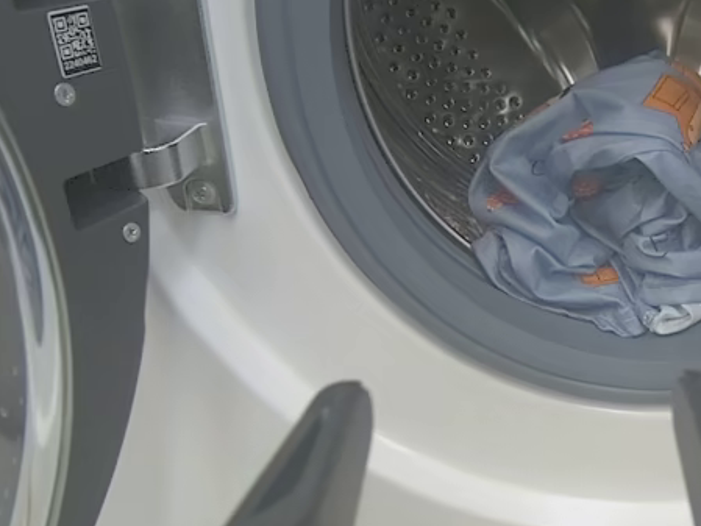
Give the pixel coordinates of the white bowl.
This image doesn't seem to have a white bowl in it.
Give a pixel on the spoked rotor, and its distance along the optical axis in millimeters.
I can't spot any spoked rotor.
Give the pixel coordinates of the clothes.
(620,200)
